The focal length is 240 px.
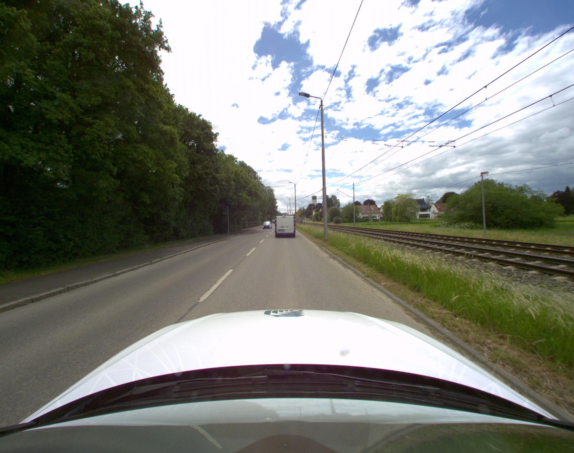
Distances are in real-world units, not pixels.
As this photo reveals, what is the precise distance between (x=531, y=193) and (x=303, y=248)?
52.8 m

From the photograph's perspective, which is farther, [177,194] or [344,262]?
[177,194]

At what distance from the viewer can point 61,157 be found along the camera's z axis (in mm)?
7489

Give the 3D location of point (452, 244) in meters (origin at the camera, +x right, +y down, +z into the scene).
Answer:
(8.29, 0.88, 12.34)

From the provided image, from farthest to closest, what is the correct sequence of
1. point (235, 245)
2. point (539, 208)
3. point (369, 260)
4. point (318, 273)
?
point (539, 208) > point (235, 245) > point (369, 260) > point (318, 273)

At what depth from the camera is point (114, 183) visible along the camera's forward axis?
989 centimetres

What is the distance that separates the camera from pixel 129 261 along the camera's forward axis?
9.70 m

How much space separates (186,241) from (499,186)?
56.3 m

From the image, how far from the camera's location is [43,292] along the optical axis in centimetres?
539

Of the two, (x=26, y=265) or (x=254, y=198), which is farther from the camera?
(x=254, y=198)

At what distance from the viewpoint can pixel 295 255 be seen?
10.6m

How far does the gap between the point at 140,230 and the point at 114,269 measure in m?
8.09

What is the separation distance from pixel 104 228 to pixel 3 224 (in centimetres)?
351

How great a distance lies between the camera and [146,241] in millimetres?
16176

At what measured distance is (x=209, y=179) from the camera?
19814 millimetres

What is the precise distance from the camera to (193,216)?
73.9 feet

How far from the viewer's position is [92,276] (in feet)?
23.1

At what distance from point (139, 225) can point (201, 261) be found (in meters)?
9.27

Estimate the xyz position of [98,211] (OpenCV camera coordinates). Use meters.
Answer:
(-9.32, -0.73, 11.53)

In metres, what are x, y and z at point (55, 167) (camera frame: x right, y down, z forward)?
(-7.40, -1.85, 7.36)

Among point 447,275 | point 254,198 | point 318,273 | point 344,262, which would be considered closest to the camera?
point 447,275

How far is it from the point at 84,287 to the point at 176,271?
92.8 inches

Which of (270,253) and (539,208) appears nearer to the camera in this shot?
(270,253)
